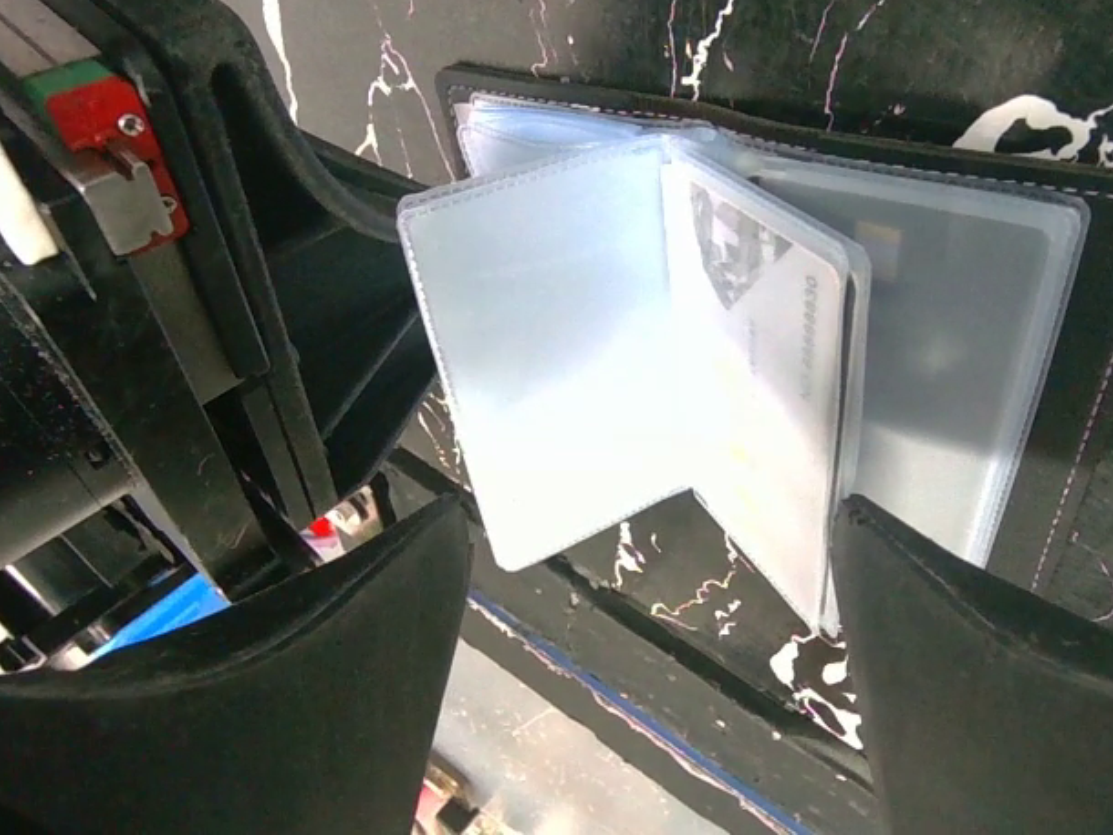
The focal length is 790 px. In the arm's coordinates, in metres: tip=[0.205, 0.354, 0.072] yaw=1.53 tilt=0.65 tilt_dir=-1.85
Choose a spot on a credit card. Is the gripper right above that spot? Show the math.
Credit card: pixel (778, 371)
Where the gripper would land: (721, 395)
Offset right in the picture ≈ 0.014 m
Offset up in the picture ≈ 0.017 m
Picture right, in the arm's axes = (cos(yaw), sin(yaw)) = (cos(1.53), sin(1.53)) = (0.041, 0.999)
Picture up, in the arm's axes = (-sin(yaw), cos(yaw)) = (-0.999, 0.041)
Move = offset right · picture right + offset up · picture up = 0.014 · (0.041, 0.999) + 0.017 · (-0.999, 0.041) = (-0.016, 0.015) m
Target = tip + move = (0.205, 0.354) + (-0.016, 0.015) = (0.189, 0.369) m
Length of the move = √((-0.016)² + 0.015²) = 0.022 m
Lined up (within 0.02 m)? 0.022 ≥ 0.02, so no
